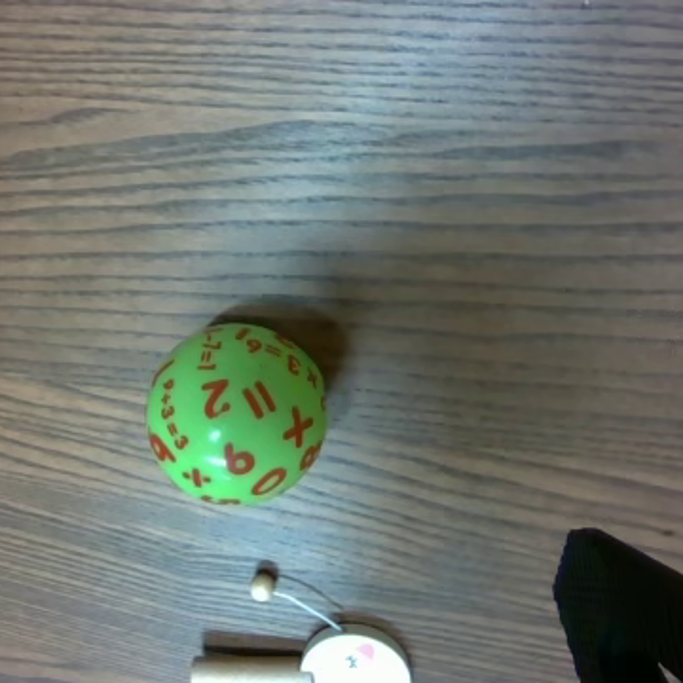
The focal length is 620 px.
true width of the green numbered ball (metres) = 0.06
